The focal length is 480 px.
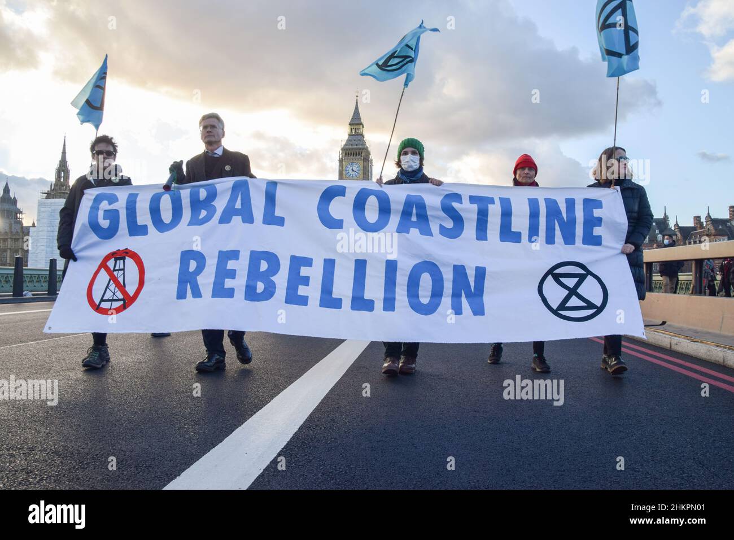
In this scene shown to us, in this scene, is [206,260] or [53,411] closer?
[53,411]

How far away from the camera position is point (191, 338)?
6.79m

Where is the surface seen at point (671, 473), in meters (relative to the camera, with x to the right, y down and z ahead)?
(1.46, 0.98, 2.31)

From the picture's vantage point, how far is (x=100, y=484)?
2.07 m

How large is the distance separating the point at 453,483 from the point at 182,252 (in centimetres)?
318

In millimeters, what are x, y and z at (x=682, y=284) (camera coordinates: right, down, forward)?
(10365, 492, 15781)

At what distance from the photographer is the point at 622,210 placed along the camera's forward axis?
4613mm

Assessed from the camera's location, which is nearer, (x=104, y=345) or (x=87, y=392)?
(x=87, y=392)

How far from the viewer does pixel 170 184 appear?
4562 mm

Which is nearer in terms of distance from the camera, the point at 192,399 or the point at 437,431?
the point at 437,431

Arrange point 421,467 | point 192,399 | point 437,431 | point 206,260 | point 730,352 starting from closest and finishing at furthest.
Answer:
1. point 421,467
2. point 437,431
3. point 192,399
4. point 206,260
5. point 730,352

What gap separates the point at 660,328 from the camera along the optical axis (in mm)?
7977

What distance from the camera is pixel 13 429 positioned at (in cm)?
278

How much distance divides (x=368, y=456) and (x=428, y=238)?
2.36 m

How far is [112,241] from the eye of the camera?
4.47 meters

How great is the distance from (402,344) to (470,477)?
2602 millimetres

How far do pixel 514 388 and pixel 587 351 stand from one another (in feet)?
9.16

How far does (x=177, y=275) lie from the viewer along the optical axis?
424cm

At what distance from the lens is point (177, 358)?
5184mm

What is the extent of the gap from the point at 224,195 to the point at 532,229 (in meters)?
2.91

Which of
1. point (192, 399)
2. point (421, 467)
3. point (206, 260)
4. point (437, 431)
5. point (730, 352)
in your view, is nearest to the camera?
point (421, 467)
